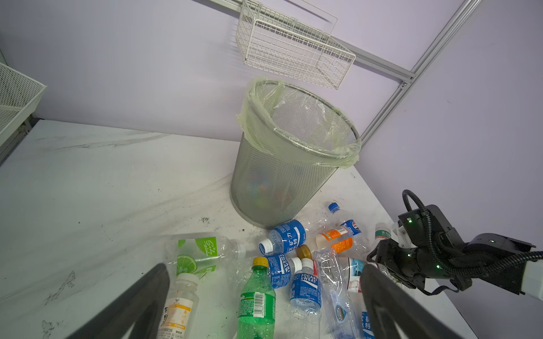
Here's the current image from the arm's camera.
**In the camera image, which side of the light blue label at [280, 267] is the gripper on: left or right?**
left

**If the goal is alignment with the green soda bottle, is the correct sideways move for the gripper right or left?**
left

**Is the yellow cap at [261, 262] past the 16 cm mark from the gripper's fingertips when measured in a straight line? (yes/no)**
yes

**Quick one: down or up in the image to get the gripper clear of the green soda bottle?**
up

